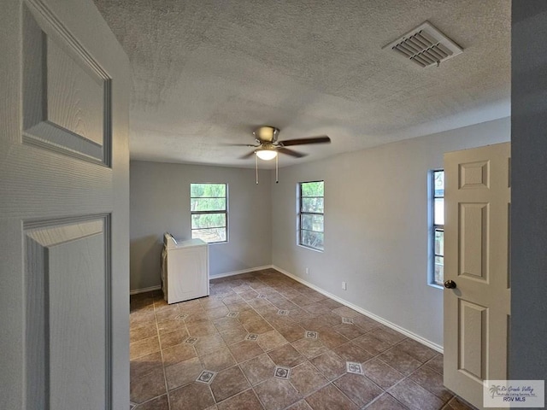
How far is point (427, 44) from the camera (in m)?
1.03
